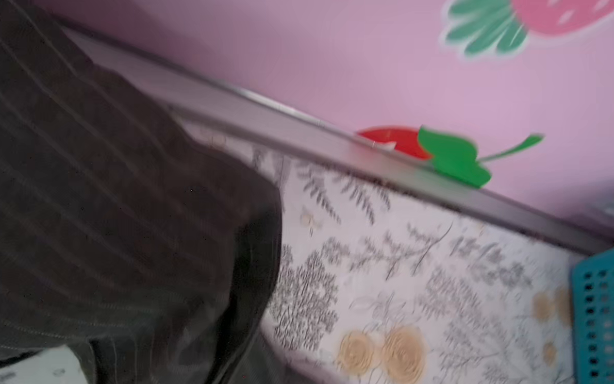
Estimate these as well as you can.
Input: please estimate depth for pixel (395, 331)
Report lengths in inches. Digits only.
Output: 9.4
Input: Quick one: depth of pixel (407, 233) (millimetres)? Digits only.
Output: 269
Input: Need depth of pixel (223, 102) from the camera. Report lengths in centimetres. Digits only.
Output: 23.3
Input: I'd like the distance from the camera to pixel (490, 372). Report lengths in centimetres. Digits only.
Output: 27.3
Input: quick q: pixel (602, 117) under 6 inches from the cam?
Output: nope
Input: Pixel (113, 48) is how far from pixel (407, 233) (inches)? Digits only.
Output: 9.0
